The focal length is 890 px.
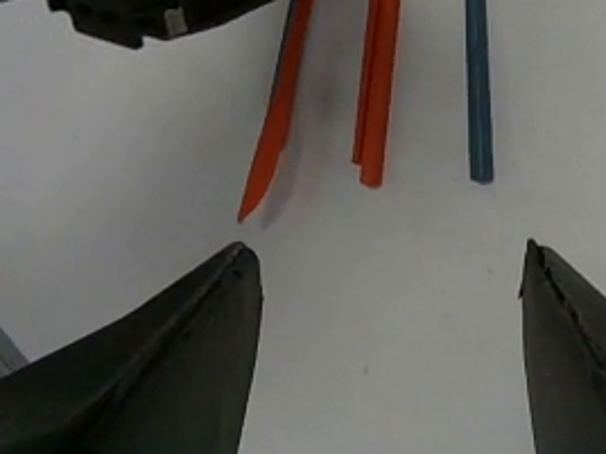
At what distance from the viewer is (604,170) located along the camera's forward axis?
11.13 inches

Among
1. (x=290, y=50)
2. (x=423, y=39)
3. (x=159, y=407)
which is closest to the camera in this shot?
(x=159, y=407)

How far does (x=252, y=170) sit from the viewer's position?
40.3 centimetres

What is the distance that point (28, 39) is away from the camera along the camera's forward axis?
56.9cm

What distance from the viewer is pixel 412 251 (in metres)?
0.341

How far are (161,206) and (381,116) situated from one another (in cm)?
15.2

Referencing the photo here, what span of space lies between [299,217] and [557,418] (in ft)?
0.926

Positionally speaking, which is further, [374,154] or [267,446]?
[267,446]

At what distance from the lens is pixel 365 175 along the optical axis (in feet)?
1.159

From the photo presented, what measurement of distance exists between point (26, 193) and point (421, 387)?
1.047ft

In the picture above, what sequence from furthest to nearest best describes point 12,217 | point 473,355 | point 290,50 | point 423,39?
point 12,217, point 290,50, point 423,39, point 473,355

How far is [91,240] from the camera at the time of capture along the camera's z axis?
0.505m

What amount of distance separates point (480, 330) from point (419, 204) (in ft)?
0.180

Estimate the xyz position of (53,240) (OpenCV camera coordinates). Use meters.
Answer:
(-0.141, 0.007, 0.535)

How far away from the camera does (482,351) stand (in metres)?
0.317

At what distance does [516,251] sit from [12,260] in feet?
1.187

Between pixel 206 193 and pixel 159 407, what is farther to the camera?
pixel 206 193

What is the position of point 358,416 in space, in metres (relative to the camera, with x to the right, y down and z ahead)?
(0.023, 0.075, 0.359)

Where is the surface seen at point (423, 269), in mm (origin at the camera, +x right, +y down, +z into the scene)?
(47, 16, 337)

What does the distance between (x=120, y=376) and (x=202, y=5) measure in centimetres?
24.7

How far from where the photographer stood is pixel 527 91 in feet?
1.000

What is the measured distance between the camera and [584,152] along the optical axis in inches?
11.35

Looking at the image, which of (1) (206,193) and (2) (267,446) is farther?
(1) (206,193)
